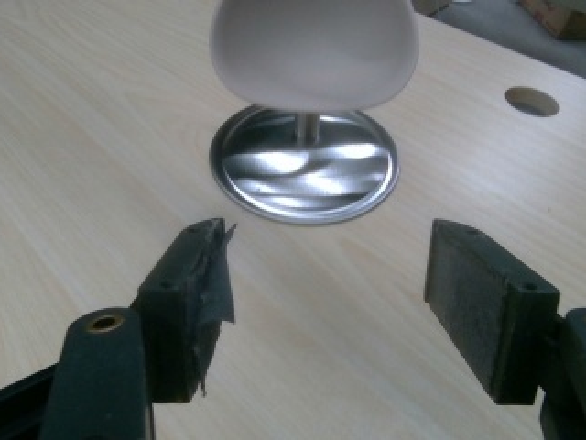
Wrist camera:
The distance from the camera to the surface at (328,281) is 24 cm.
Along the optical axis, the surface at (293,121) is offset behind the surface at (295,296) by 9 cm.
Measured in 3D, the distance from the surface at (264,219) to the surface at (293,121) is 10 cm.
